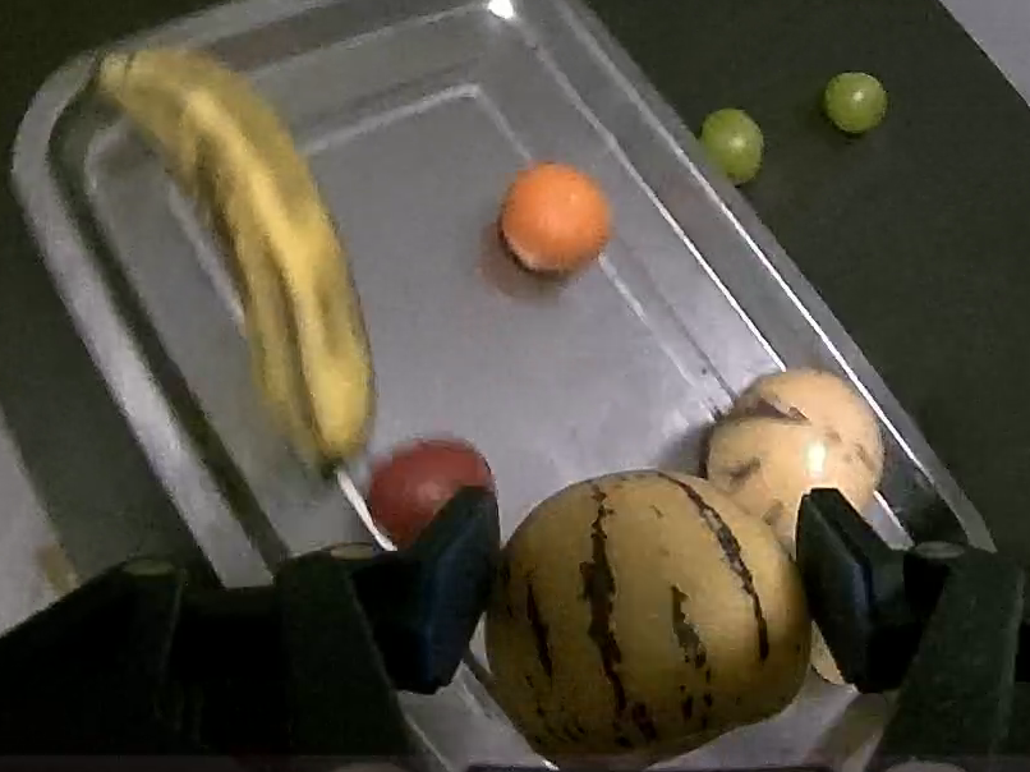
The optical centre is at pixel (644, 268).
Using the camera axes x right, y down, z forward, what are the x, y, z coordinates of the banana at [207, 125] in inches?
(-4.7, -1.7, 9.3)
